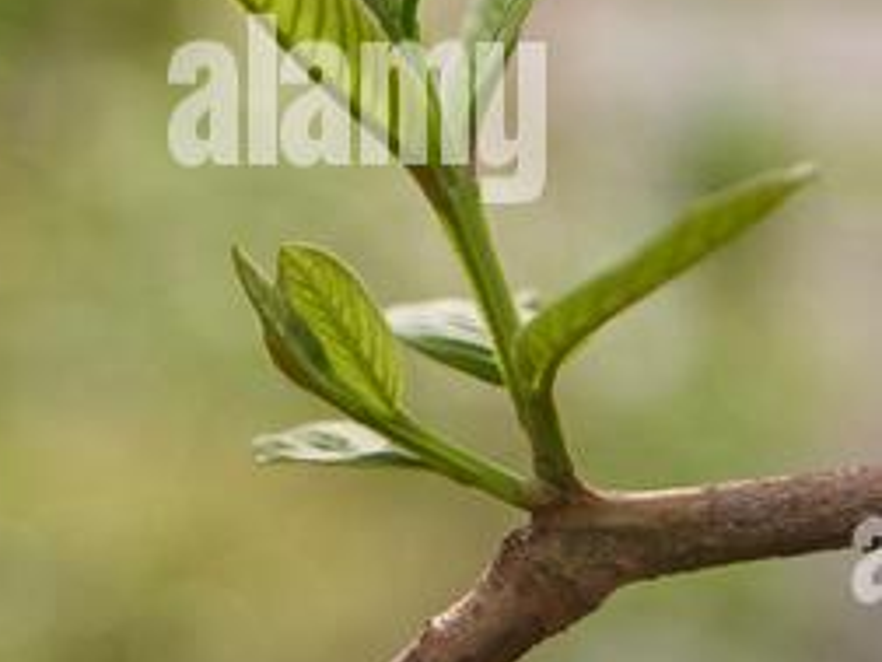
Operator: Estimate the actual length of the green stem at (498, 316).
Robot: Approx. 3.6 centimetres
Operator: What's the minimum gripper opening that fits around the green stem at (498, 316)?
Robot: Approx. 0.3 centimetres
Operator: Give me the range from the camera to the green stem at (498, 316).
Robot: Approx. 40.4 centimetres
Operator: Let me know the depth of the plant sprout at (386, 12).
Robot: Approx. 40.8 centimetres
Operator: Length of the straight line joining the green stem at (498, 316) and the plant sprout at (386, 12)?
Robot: Approx. 3.5 centimetres
